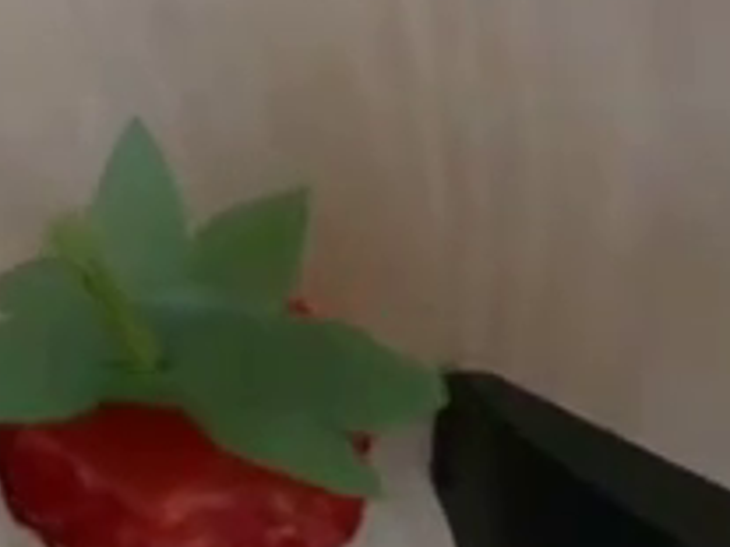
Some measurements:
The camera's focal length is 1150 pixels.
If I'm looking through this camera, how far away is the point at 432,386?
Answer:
About 0.109 m from the camera.
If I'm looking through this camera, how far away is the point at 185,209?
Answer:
About 0.106 m from the camera.
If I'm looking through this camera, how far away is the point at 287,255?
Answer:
About 0.106 m from the camera.
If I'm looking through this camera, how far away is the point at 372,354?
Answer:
About 0.105 m from the camera.
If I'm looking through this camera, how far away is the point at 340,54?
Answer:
About 0.103 m from the camera.
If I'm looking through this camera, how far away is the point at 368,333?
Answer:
About 0.108 m from the camera.
